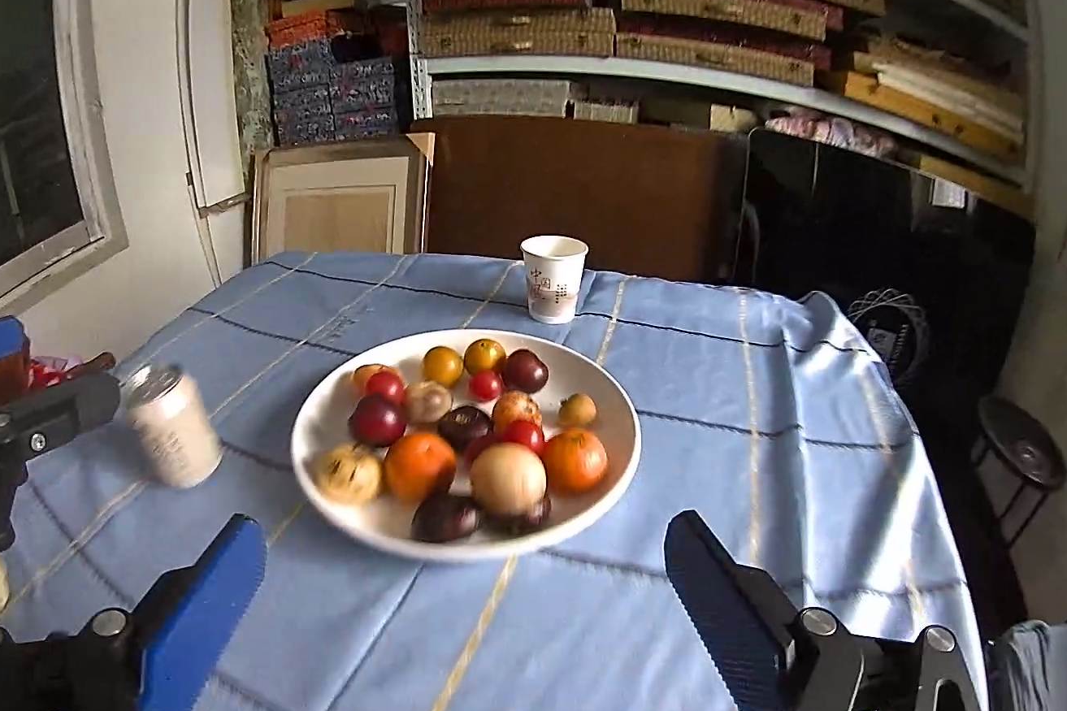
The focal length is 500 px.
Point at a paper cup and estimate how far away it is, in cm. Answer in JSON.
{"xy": [552, 261], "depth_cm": 50.9}
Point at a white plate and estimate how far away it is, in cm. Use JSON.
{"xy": [384, 518], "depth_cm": 31.8}
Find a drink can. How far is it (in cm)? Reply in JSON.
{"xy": [163, 404], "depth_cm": 31.8}
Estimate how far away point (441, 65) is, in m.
1.223
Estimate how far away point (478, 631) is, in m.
0.261
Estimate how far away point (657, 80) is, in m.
1.130
